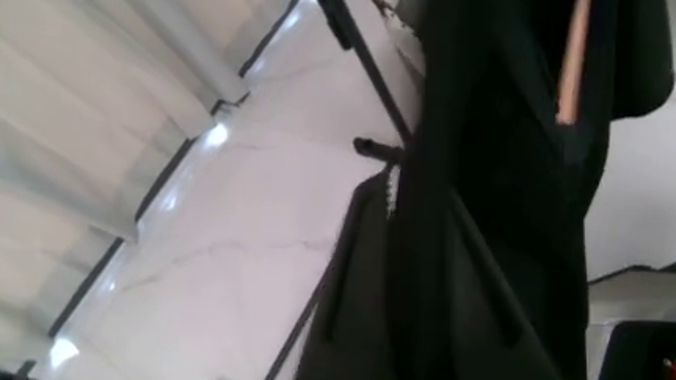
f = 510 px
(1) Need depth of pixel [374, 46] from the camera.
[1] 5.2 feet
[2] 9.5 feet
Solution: 1
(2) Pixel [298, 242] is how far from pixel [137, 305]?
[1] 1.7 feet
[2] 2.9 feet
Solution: 1
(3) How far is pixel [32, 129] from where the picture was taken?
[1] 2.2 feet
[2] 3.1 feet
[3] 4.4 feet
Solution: 3
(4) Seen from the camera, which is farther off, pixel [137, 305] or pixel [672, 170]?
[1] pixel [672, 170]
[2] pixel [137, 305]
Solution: 2
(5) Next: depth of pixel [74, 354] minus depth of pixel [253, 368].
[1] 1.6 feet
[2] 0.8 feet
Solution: 2
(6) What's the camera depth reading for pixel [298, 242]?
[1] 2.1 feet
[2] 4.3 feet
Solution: 2
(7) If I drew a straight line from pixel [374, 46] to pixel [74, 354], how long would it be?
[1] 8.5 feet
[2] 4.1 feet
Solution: 2
